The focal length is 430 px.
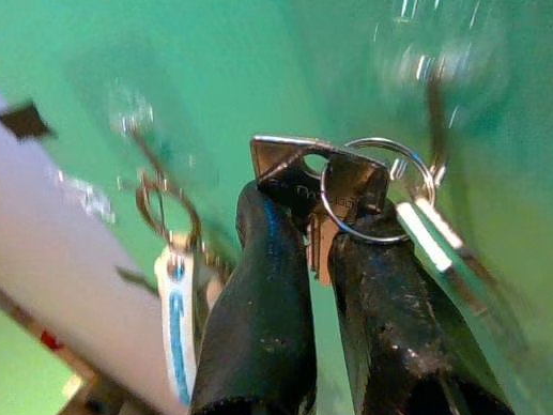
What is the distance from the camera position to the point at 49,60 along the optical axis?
0.511 feet

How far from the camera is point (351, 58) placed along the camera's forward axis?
94 mm

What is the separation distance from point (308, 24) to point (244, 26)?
0.056 feet

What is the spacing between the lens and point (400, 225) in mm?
86

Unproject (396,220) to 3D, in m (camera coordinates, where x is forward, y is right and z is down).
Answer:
(0.088, 0.024, 0.003)

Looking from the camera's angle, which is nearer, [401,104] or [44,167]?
[401,104]

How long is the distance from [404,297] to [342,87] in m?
0.055

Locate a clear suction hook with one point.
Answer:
(436, 59)

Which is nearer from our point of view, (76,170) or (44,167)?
(76,170)

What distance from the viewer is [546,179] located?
91 millimetres

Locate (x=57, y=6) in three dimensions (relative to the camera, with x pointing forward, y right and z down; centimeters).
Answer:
(13.2, -6.8, -6.3)

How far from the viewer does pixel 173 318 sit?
0.553 ft

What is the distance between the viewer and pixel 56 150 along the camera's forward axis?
0.211 m

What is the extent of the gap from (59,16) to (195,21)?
57 mm

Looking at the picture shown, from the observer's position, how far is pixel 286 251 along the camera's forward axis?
7.6cm

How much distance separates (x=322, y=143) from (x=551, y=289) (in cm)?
7.2

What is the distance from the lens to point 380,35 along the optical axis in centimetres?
8.8

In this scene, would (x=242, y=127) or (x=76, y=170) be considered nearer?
(x=242, y=127)
